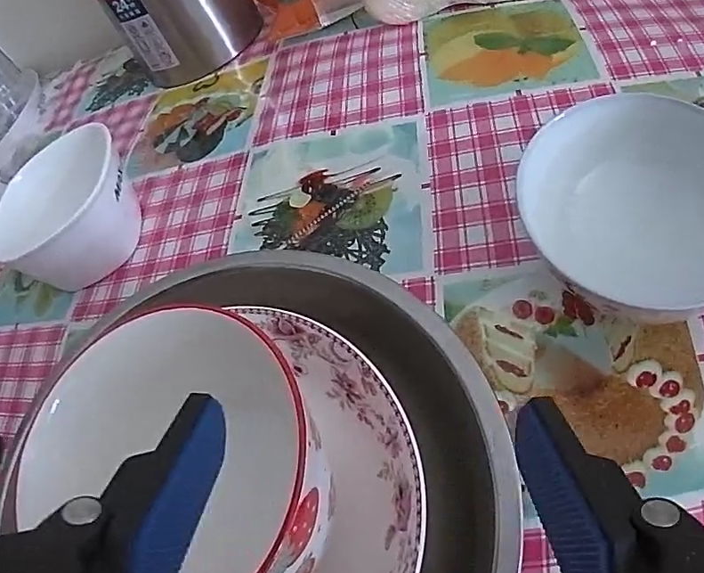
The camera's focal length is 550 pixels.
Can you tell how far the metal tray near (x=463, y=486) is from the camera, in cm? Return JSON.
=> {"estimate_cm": 15.6}
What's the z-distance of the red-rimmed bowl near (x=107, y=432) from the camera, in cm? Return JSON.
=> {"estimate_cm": 19.3}
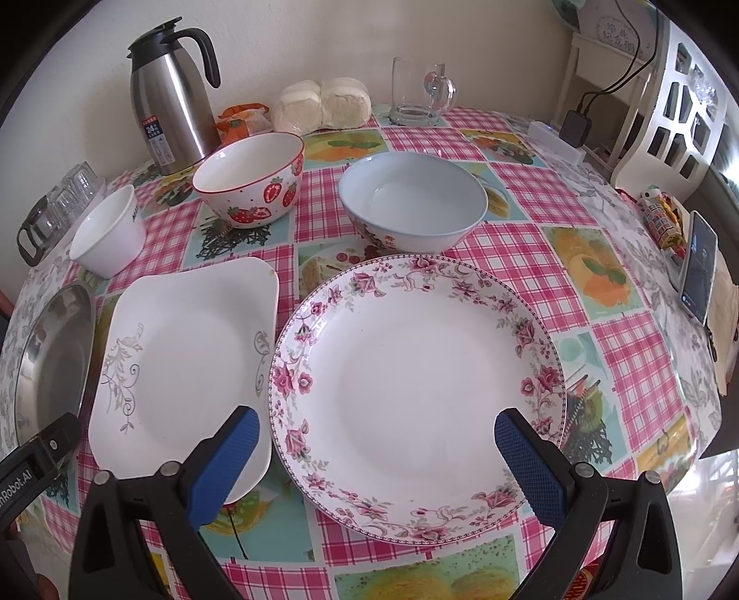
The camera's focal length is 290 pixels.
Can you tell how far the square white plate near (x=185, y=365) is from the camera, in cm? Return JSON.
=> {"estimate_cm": 17.7}
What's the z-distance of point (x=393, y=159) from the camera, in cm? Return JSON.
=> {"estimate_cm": 22.1}
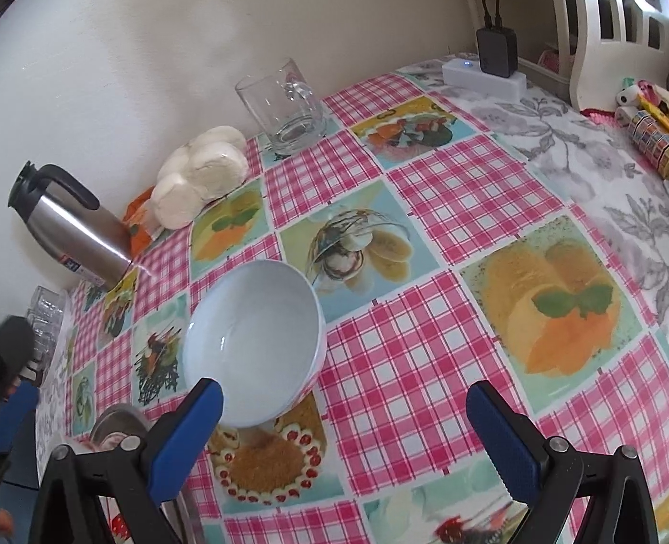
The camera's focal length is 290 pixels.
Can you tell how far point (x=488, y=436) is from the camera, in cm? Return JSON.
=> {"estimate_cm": 7.8}
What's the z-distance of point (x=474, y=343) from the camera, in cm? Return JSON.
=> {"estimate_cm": 17.2}
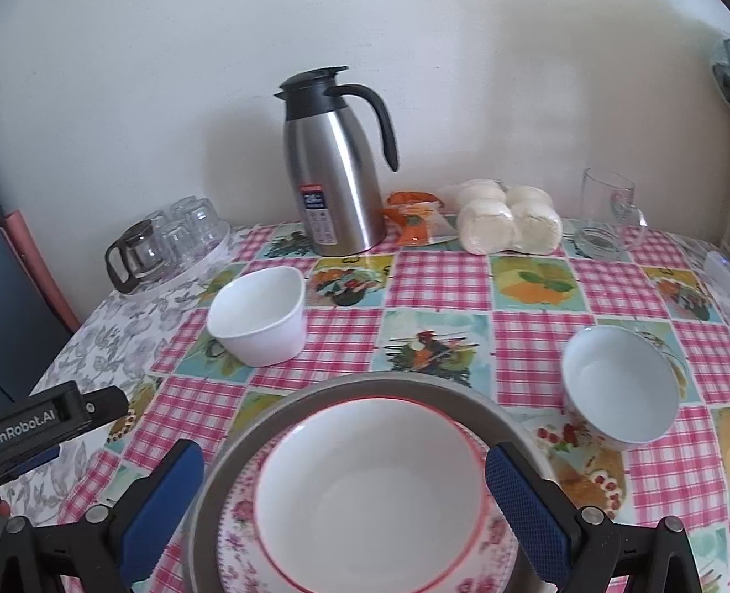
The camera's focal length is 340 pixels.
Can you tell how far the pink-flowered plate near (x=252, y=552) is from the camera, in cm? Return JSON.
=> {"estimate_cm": 16.1}
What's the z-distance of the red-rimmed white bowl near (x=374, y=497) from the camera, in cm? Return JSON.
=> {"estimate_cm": 19.2}
